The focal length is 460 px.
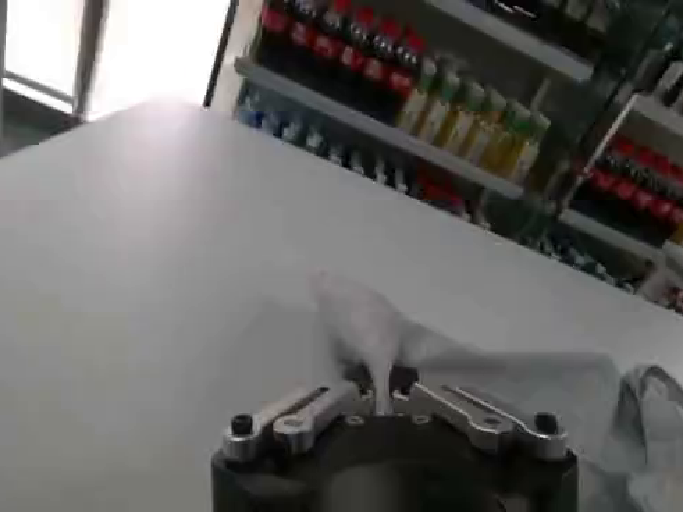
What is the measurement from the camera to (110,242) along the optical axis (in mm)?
286

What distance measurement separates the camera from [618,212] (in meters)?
1.41

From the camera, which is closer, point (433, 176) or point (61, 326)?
point (61, 326)

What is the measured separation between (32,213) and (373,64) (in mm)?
1092

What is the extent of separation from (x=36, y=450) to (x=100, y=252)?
13.1 centimetres

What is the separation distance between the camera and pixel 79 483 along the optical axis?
165mm

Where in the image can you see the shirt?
(559, 395)

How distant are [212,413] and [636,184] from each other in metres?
1.51

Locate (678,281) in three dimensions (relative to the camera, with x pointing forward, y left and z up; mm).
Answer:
(1199, -903, -69)

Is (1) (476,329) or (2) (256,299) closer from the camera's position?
(2) (256,299)

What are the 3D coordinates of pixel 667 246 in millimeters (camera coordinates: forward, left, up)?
(1238, -899, 25)

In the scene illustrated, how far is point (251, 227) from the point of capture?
372mm

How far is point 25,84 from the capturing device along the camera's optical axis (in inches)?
75.10

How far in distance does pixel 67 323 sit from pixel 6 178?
5.43 inches

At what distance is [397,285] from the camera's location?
39.0cm

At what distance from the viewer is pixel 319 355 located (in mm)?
274

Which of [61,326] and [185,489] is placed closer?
[185,489]

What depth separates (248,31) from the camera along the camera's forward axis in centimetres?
123.5
